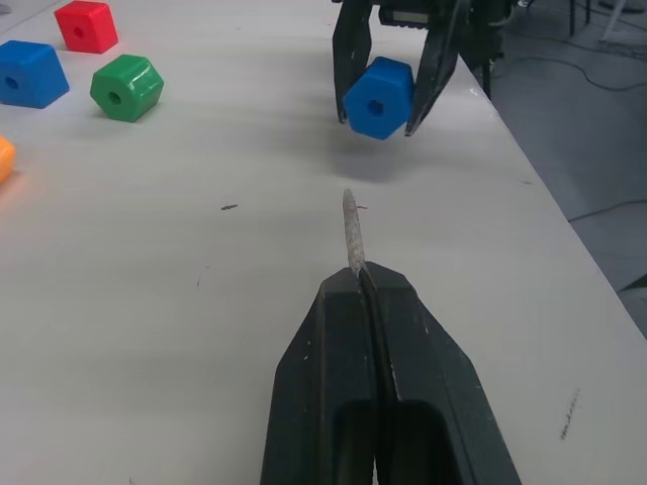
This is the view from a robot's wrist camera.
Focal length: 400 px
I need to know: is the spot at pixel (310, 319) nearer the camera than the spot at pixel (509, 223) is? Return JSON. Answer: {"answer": true}
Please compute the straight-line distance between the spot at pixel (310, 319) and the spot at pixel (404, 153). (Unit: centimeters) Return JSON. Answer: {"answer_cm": 17.4}
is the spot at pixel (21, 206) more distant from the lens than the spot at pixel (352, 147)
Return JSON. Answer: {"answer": false}
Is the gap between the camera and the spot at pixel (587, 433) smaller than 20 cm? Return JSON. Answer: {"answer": true}
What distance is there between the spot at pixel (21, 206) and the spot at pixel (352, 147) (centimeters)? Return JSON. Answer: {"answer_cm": 16.8}
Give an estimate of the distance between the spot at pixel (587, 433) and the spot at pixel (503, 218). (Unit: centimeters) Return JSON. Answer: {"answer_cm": 10.0}
